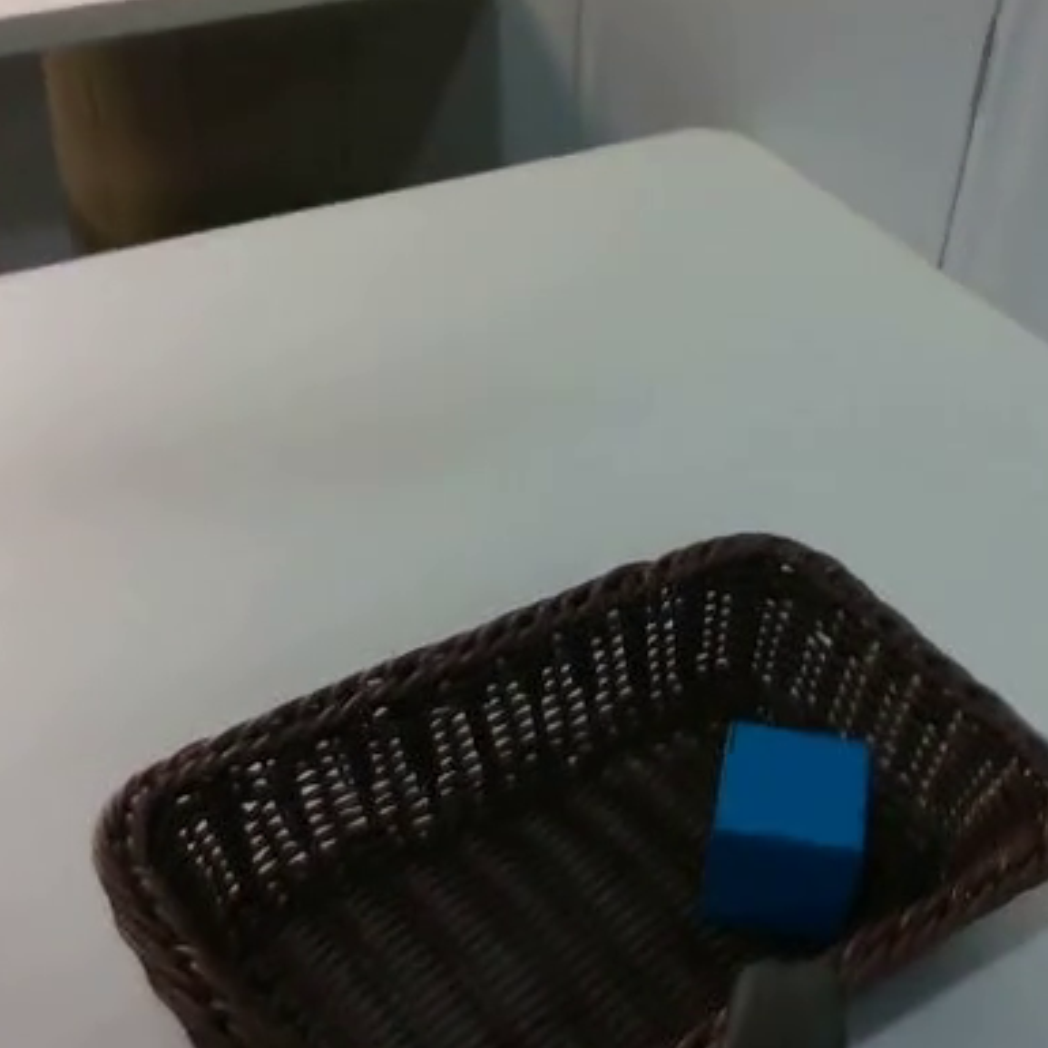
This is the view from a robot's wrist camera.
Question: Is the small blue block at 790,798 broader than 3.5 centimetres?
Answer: yes

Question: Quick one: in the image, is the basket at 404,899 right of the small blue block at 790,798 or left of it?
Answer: left

